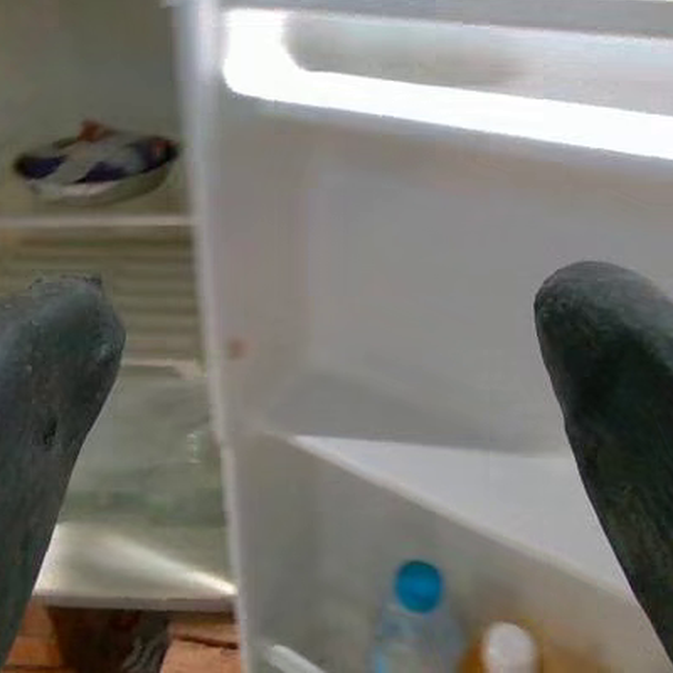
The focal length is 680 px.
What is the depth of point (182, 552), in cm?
76.4
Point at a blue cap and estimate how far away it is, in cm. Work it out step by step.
Pixel: (418, 581)
Endpoints: (418, 561), (418, 611)
Span in pixels = 611 - 561 = 50 px
Real span ≈ 3.1 cm
Distance = focal length * real span / span in pixels = 680 * 3.1 / 50 = 42.2 cm
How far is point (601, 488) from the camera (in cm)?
8.4
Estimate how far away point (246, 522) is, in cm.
44.5
